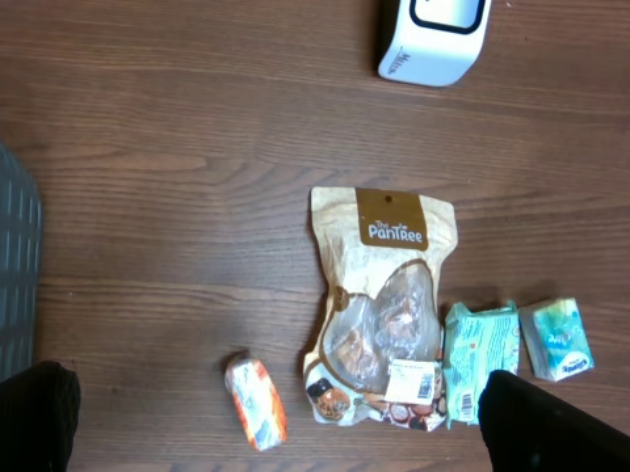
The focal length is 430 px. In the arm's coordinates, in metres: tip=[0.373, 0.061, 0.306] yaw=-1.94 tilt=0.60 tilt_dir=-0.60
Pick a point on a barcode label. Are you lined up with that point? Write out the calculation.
Barcode label: at (465, 417)
Where the gripper would land if it went straight down: (220, 314)
Offset right in the picture ≈ 0.237 m
Offset up in the picture ≈ -0.098 m
Picture right, in the arm's axes = (cos(yaw), sin(yaw)) = (cos(-1.94), sin(-1.94)) = (-0.361, -0.933)
Picture up, in the arm's axes = (-sin(yaw), cos(yaw)) = (0.933, -0.361)
Move = offset right × picture right + offset up × picture up = 0.237 × (-0.361, -0.933) + (-0.098) × (0.933, -0.361) = (-0.177, -0.186) m
New position = tip + move = (0.373, 0.061) + (-0.177, -0.186) = (0.196, -0.125) m
Distance to move = √((-0.177)² + (-0.186)²) = 0.257 m
Lined up (within 0.02 m)? 0.257 ≥ 0.02, so no
